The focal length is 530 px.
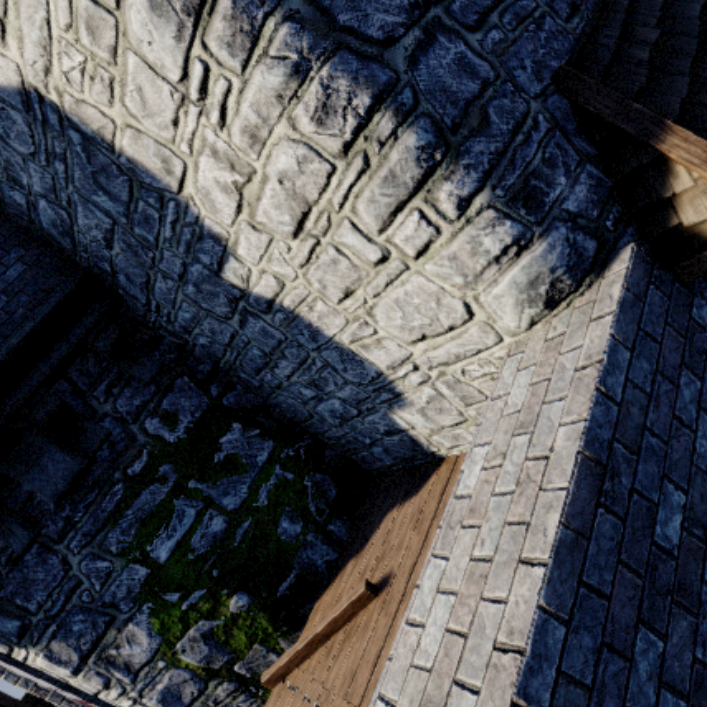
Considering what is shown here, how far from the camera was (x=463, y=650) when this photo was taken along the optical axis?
7.80 ft

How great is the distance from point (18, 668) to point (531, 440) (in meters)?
9.17

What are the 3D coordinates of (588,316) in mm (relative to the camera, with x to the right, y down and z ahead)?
(1440, -228, 3157)

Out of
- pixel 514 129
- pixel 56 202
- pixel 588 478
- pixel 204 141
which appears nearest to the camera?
pixel 588 478

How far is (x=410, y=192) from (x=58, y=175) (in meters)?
3.47

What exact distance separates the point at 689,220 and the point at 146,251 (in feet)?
15.2

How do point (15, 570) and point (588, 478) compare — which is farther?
point (15, 570)

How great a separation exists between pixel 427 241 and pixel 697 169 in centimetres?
163

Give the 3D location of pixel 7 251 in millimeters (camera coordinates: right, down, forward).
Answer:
(-3795, -1122, 6002)

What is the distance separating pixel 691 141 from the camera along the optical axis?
3045mm

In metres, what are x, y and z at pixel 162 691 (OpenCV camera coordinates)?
(-2.48, 4.42, 7.06)

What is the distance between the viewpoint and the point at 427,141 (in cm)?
309

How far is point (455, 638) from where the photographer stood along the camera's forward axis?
247cm

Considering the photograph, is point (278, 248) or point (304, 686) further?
point (304, 686)

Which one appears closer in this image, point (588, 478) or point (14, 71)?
point (588, 478)

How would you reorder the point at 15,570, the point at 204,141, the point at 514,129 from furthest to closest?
the point at 15,570 > the point at 204,141 > the point at 514,129

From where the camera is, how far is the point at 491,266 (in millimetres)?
3409

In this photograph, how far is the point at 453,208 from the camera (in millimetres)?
3245

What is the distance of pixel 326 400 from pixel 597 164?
3.81 meters

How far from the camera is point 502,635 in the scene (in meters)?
2.22

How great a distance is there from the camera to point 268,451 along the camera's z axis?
7016 millimetres

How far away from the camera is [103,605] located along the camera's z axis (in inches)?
259

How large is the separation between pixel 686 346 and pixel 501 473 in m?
1.40
